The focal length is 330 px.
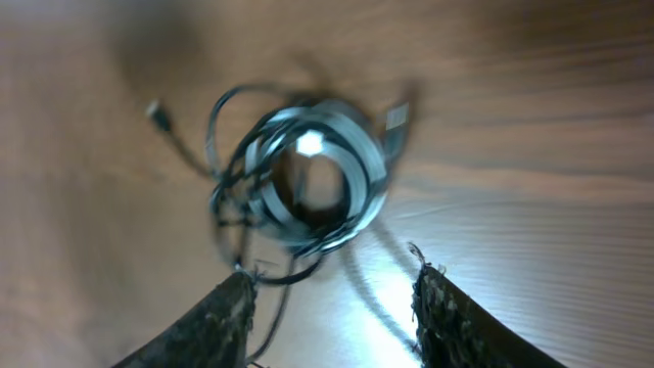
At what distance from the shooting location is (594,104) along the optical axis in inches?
6.83

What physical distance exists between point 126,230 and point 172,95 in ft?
0.557

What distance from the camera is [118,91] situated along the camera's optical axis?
1.157ft

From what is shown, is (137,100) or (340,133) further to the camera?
(137,100)

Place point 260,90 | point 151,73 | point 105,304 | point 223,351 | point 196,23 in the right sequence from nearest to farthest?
point 223,351, point 260,90, point 196,23, point 151,73, point 105,304

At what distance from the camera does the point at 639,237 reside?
0.172m

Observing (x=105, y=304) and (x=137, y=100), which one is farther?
(x=105, y=304)

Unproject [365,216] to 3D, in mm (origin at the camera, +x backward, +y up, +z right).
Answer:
(-233, -24, 29)

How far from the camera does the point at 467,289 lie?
0.214m

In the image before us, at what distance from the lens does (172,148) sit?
32.5 centimetres

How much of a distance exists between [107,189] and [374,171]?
0.327 metres

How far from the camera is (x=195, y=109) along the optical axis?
0.304 metres

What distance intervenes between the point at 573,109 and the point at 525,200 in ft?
0.181

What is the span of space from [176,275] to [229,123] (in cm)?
17.4

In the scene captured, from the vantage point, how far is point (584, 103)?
0.176 metres

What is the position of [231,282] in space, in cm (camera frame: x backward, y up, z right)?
(-8.8, -2.7, -2.4)

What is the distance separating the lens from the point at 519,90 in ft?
0.617

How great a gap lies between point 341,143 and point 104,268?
0.361m

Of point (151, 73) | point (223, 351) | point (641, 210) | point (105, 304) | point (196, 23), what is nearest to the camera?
point (223, 351)

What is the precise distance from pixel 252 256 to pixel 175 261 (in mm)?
105

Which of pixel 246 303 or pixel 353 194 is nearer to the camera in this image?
pixel 246 303

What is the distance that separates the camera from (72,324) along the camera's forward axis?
1.510 feet

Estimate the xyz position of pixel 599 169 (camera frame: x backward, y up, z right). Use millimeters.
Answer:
(-176, 7, 148)
